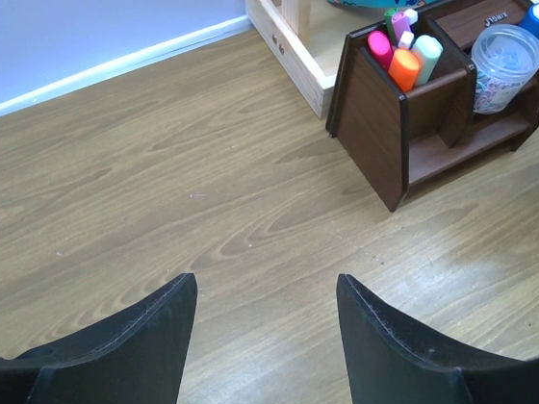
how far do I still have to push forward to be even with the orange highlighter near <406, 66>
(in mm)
225mm
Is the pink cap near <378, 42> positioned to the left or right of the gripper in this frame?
right
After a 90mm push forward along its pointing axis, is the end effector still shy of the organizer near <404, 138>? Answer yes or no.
yes
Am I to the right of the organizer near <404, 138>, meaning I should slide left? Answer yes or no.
no
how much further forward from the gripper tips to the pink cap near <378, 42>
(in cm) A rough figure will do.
26cm
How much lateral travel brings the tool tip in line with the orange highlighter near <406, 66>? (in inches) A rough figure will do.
4in to the right
